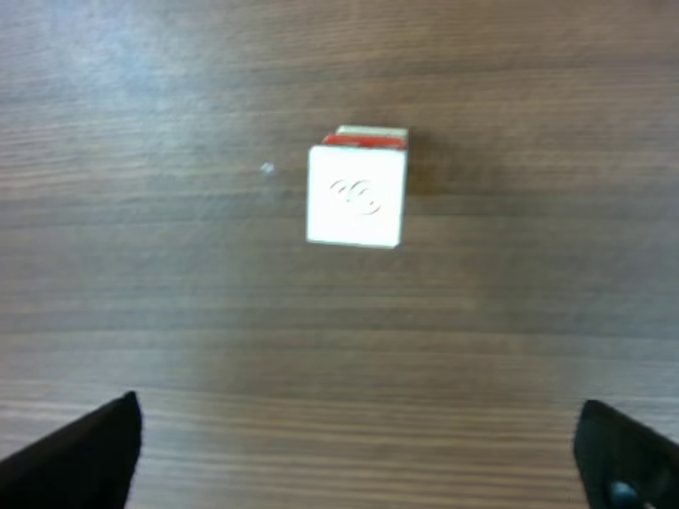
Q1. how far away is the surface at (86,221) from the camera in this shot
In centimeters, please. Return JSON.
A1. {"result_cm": 26.4}

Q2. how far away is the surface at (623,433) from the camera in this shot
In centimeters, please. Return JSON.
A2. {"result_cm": 7.6}

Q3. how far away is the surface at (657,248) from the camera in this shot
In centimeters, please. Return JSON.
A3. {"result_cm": 22.3}

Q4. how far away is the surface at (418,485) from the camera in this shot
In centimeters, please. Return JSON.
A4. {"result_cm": 28.2}

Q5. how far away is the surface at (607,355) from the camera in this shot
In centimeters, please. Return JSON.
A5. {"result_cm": 24.2}

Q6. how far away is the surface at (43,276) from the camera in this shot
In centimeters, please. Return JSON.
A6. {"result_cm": 27.8}

